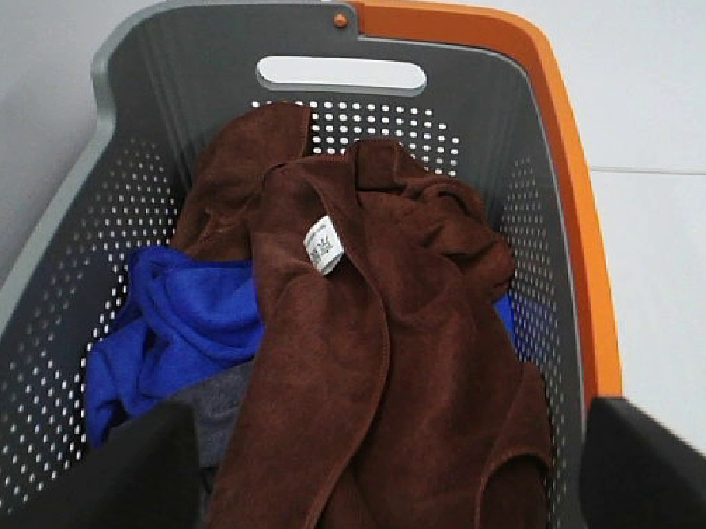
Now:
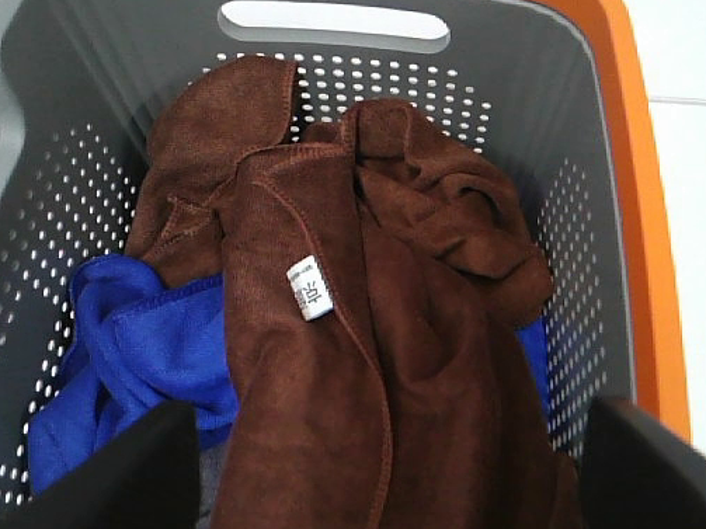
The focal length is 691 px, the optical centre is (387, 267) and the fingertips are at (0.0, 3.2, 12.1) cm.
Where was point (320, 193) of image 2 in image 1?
[332, 183]
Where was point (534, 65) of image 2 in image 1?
[489, 99]
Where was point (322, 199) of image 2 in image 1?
[333, 186]
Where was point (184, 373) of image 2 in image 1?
[219, 316]
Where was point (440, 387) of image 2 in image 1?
[426, 315]
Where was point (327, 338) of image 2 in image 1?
[337, 283]
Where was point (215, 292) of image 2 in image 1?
[243, 270]
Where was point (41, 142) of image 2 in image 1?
[123, 138]
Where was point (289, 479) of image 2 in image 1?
[308, 366]
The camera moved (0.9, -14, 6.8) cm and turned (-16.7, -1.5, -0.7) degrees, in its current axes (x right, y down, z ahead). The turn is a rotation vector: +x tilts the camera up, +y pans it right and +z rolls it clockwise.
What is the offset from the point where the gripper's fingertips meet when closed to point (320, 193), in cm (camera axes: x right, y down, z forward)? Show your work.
Match in image 1: (332, 183)
Lens distortion: small
With the camera's turn undone = (332, 183) rotated by (16.7, 1.5, 0.7) degrees = (349, -36)
Parallax in y = -36 - 193 = -229 px
Pixels from centre = -36 - 267 = -303 px
Depth = (focal length * move down - pixels from centre * move ahead) / parallax = (691 * (-14) - (-303) * 6.8) / (-229) = (-9674 - (-2060.4)) / (-229) = -7613.6 / (-229) = 33.2 cm
Right of the camera = (x - centre x) * depth / focal length = (320 - 387) * 33.2 / 691 = -3.2 cm
Down from the camera = (y - centre y) * depth / focal length = (193 - 267) * 33.2 / 691 = -3.6 cm
Offset = (right, down, depth) - fingertips = (-3.2, -3.6, 33.2) - (0.0, 3.2, 12.1) = (-3.2, -6.8, 21.1) cm
Between the fingers? no
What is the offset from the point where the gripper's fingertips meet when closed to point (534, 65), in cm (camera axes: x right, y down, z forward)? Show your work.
Match in image 1: (489, 99)
Lens distortion: small
With the camera's turn undone = (489, 99) rotated by (16.7, 1.5, 0.7) degrees = (525, -138)
Parallax in y = -138 - 65 = -203 px
Pixels from centre = -138 - 267 = -405 px
Depth = (focal length * move down - pixels from centre * move ahead) / parallax = (691 * (-14) - (-405) * 6.8) / (-203) = (-9674 - (-2754)) / (-203) = -6920 / (-203) = 34.1 cm
Right of the camera = (x - centre x) * depth / focal length = (534 - 387) * 34.1 / 691 = 7.3 cm
Down from the camera = (y - centre y) * depth / focal length = (65 - 267) * 34.1 / 691 = -10.0 cm
Offset = (right, down, depth) - fingertips = (7.3, -10.0, 34.1) - (0.0, 3.2, 12.1) = (7.3, -13.2, 22.0) cm
Between the fingers? no
